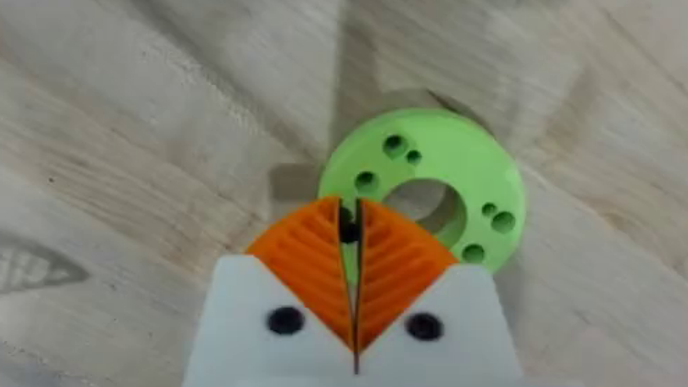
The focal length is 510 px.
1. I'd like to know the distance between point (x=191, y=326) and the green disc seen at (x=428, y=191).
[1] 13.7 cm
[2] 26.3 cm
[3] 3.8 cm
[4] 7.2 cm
1
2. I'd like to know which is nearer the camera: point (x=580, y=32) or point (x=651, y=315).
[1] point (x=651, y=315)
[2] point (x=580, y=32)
2
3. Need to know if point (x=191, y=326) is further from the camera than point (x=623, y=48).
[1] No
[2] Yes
2
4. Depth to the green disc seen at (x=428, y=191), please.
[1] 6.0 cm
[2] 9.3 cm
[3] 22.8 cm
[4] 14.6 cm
3
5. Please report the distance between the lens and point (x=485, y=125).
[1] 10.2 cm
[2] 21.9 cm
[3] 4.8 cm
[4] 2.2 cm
2
